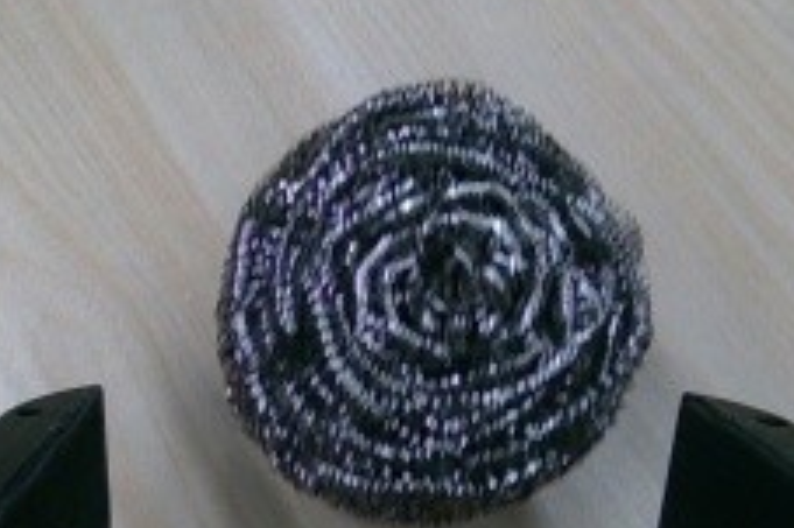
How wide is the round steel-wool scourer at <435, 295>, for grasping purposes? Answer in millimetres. 56 millimetres.
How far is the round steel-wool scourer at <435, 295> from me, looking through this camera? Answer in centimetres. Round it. 9 centimetres.
